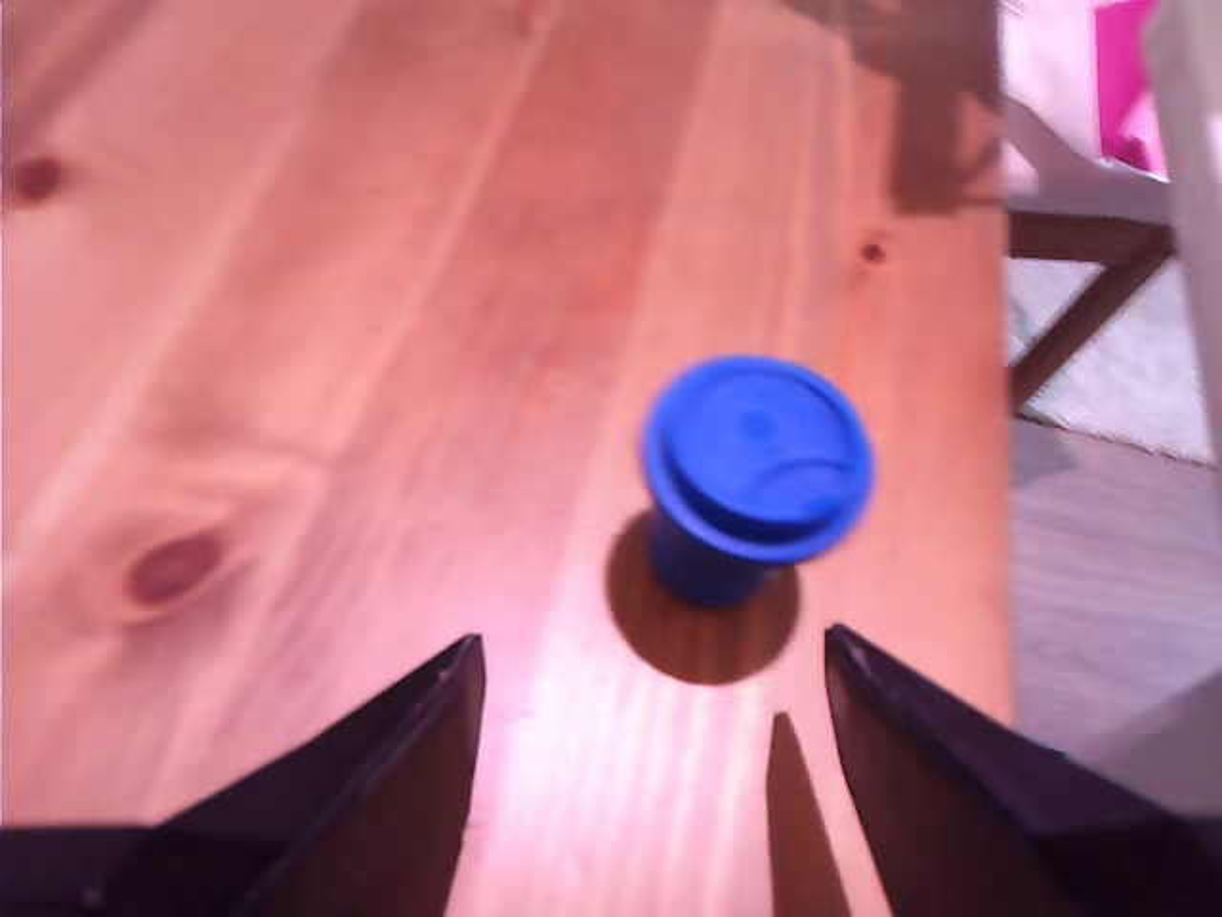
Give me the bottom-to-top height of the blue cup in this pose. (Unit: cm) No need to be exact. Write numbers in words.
Four centimetres.
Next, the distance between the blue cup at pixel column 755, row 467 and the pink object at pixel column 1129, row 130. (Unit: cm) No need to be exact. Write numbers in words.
Fifty-seven centimetres.
